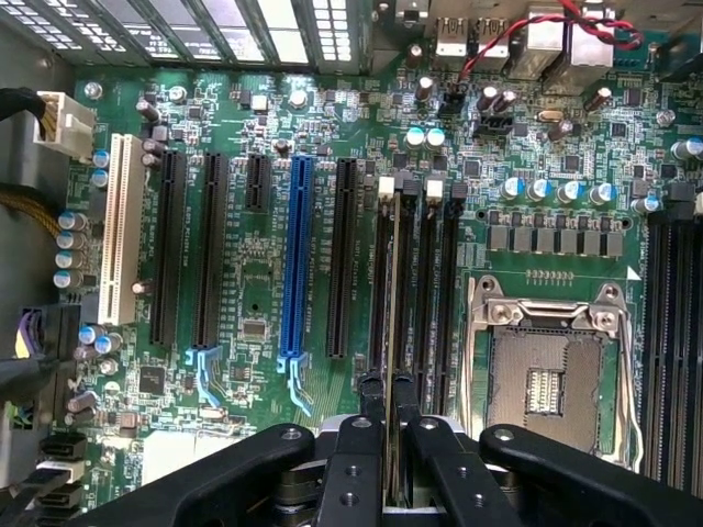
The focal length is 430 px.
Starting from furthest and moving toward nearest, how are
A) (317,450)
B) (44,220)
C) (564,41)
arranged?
(44,220)
(564,41)
(317,450)

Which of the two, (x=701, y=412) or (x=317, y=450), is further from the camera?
(x=701, y=412)

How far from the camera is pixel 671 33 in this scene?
7.35 inches

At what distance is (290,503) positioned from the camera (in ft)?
0.319

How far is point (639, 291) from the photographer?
196 millimetres

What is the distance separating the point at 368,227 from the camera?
201mm

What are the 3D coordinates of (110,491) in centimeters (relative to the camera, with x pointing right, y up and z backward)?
(-11.4, -10.6, -20.4)

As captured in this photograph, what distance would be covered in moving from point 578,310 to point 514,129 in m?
0.088

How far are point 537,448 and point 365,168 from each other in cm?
14.2

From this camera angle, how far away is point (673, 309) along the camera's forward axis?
0.634 feet

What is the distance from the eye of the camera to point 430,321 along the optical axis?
0.197m

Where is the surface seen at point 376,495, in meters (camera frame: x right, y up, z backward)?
(0.005, -0.041, -0.078)

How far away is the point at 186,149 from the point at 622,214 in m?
0.207

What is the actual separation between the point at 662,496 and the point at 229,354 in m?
0.170

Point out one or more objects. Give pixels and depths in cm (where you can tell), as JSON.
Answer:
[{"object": "ram", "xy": [393, 298]}, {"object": "open processor socket", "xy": [546, 368], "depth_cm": 19.5}]

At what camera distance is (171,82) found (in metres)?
0.207

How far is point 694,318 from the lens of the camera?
0.637 ft

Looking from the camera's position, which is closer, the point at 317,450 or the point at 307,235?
the point at 317,450
